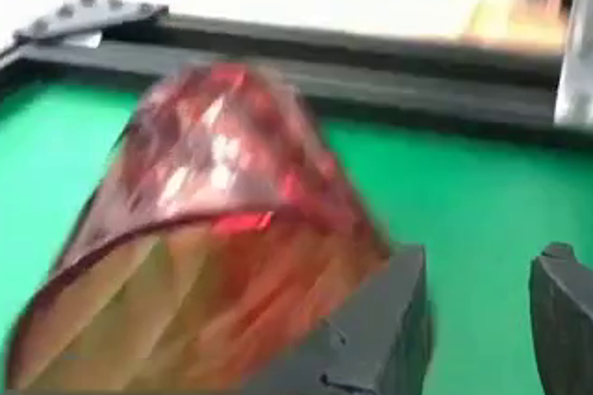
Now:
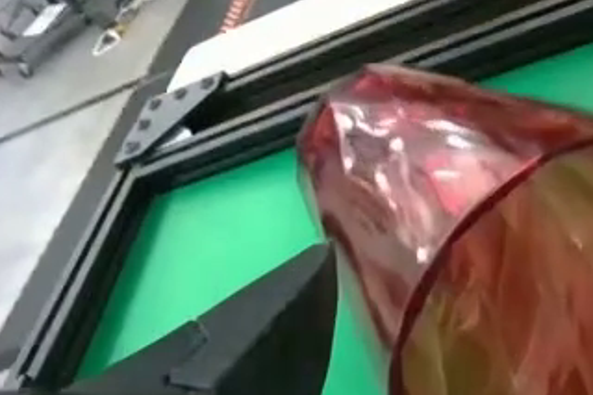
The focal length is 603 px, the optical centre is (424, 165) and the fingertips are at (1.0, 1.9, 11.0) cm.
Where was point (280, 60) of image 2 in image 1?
[224, 25]
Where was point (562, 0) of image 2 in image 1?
[484, 99]
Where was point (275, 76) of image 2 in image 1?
[209, 35]
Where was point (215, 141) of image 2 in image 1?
[118, 63]
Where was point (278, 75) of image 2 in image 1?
[213, 36]
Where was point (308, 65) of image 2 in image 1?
[246, 41]
